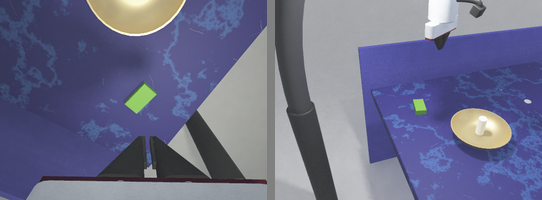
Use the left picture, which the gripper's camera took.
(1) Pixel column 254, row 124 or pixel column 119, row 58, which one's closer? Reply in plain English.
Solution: Checking pixel column 119, row 58 against pixel column 254, row 124, the one with less depth is pixel column 119, row 58.
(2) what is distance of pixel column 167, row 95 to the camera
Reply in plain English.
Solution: Measured from the camera, pixel column 167, row 95 is 15.0 in away.
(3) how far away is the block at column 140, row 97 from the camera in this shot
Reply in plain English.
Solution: The block at column 140, row 97 has a depth from the camera of 14.3 in.
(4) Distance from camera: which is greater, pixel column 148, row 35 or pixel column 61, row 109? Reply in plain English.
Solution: As for pixel column 148, row 35 and pixel column 61, row 109, the farther away is pixel column 61, row 109.
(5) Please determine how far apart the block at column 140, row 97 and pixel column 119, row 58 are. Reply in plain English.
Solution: The real-world distance between the block at column 140, row 97 and pixel column 119, row 58 is approximately 3.8 in.
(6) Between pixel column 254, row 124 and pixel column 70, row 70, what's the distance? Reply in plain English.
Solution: Pixel column 70, row 70 lies at a distance from pixel column 254, row 124 of about 47.5 in.
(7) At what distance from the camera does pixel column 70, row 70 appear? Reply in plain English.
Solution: The camera is separated from pixel column 70, row 70 by 14.4 in.
